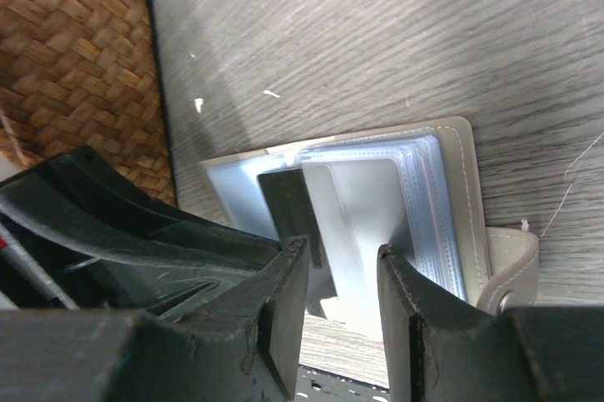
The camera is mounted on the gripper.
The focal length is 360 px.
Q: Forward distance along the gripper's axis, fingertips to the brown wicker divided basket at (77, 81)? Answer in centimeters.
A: ~8.4 centimeters
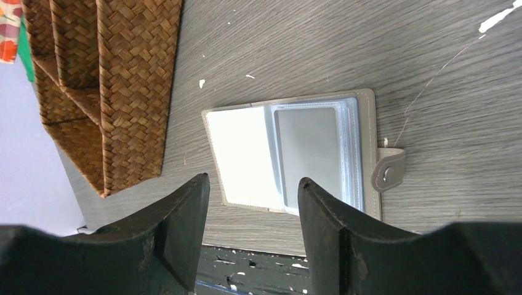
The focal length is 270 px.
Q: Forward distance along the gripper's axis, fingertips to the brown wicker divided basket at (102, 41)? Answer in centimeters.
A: ~12.8 centimeters
